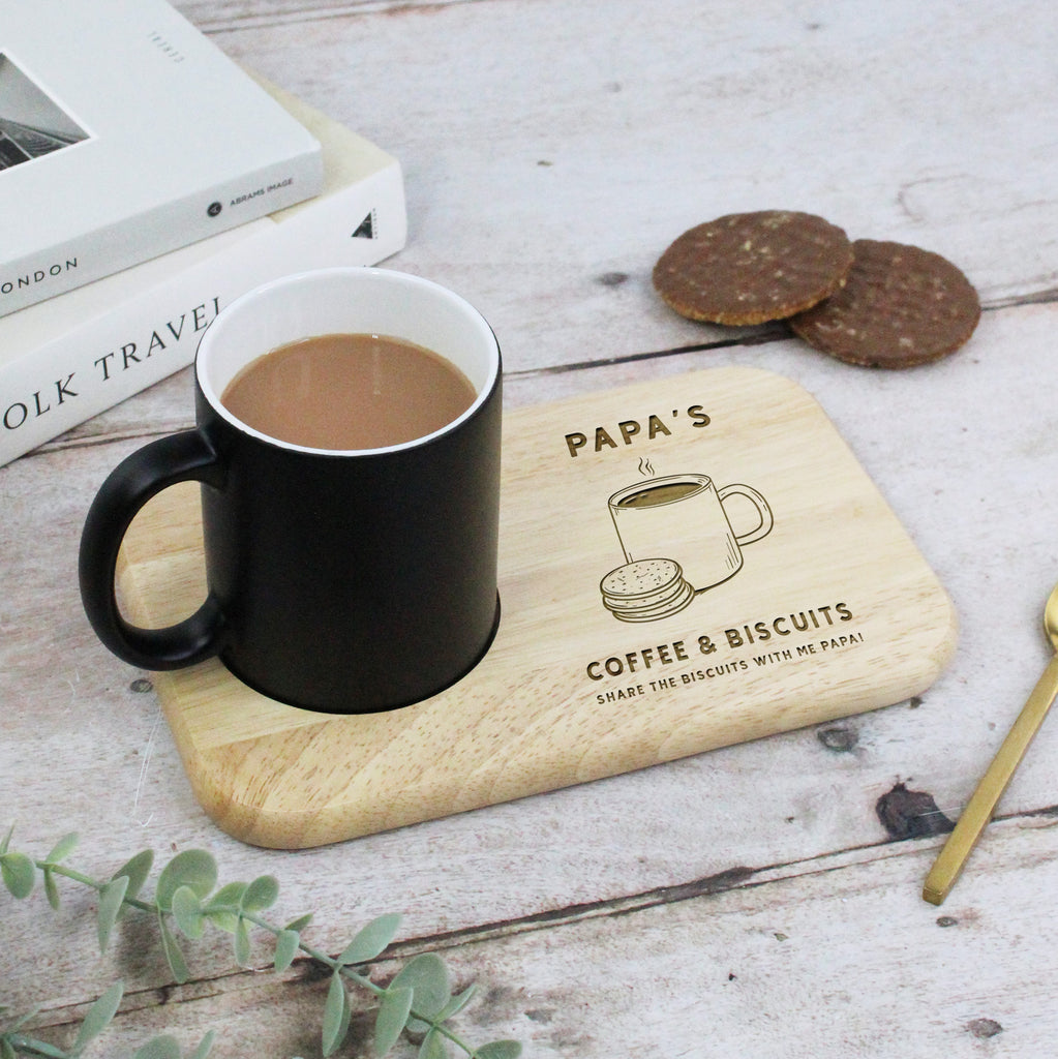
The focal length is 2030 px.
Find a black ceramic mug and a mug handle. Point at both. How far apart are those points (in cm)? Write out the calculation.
Black ceramic mug: pixel (324, 516), depth: about 53.2 cm
Mug handle: pixel (108, 542), depth: about 53.3 cm
Gap in the image plane: about 5.7 cm
Depth gap = 53.3 - 53.2 = 0.1 cm
Straight-line distance = sqrt(gap in the image plane^2 + depth gap^2) = sqrt(5.7^2 + 0.1^2) = 5.7 cm
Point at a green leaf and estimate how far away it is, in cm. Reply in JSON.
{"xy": [109, 909], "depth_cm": 49.5}
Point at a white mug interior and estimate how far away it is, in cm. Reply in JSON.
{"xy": [348, 314], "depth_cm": 57.9}
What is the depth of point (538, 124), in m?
0.857
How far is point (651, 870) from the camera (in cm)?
57.9
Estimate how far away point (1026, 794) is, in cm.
60.1
